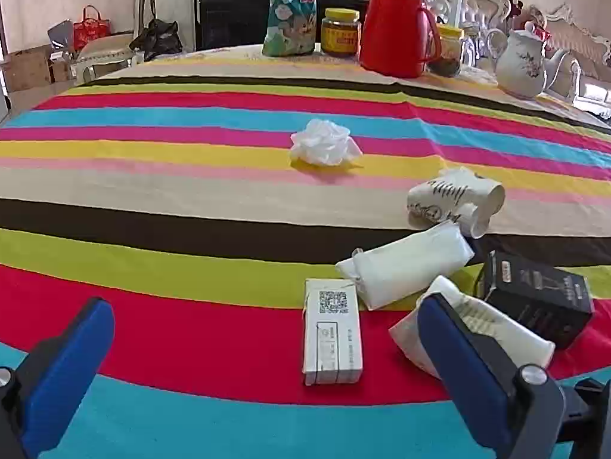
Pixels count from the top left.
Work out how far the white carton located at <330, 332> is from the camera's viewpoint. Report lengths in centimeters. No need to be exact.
19
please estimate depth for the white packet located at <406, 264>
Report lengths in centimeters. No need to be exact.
22
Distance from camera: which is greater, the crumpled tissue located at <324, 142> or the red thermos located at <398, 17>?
red thermos
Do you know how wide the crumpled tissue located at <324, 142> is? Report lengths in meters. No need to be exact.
0.05
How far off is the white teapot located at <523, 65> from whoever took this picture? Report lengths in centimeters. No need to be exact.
59
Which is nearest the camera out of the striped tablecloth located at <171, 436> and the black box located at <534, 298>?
striped tablecloth
